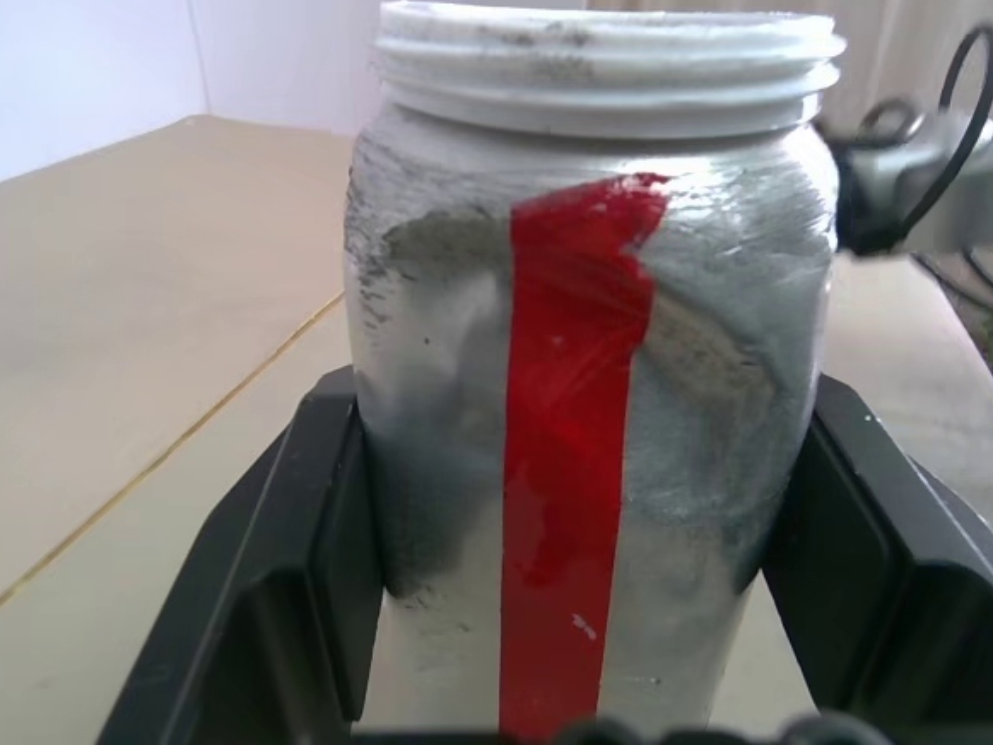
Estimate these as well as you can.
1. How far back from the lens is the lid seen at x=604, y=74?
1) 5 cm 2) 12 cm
1
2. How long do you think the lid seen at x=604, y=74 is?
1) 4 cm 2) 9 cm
1
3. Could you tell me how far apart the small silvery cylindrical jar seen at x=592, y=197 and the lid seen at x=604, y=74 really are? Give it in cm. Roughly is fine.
1 cm.
